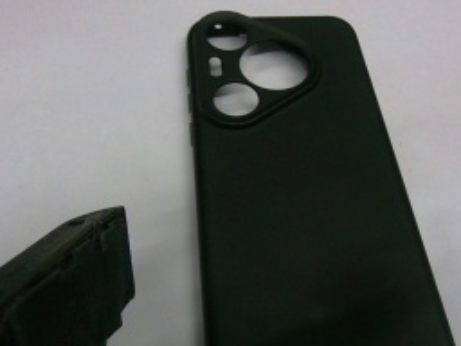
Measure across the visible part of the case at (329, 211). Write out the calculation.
Real size ≈ 7.5 cm
Endpoints: (199, 220), (409, 207)
Size in the image = √((409 − 199)² + (220 − 207)²) = 210 px
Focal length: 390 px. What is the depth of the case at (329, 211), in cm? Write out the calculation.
Distance from the camera = focal length × real size ÷ size in the image = 390 × 7.5 ÷ 210 = 13.9 cm
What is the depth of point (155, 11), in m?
0.19
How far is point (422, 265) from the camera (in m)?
0.13
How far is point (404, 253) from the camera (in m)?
0.13
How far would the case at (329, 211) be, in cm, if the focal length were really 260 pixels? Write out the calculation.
Distance from the camera = focal length × real size ÷ size in the image = 260 × 7.5 ÷ 210 = 9.3 cm
